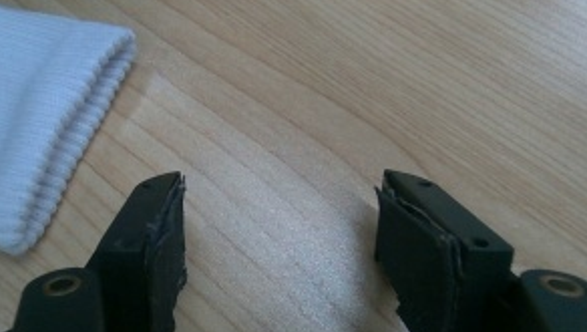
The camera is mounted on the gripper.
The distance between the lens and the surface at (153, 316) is 0.067 metres.
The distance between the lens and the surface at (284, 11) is 0.145 metres.
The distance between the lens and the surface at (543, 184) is 0.124 metres.
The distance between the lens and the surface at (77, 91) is 0.112 metres.
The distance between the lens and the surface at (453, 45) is 0.142 metres.
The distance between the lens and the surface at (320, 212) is 0.117 metres.
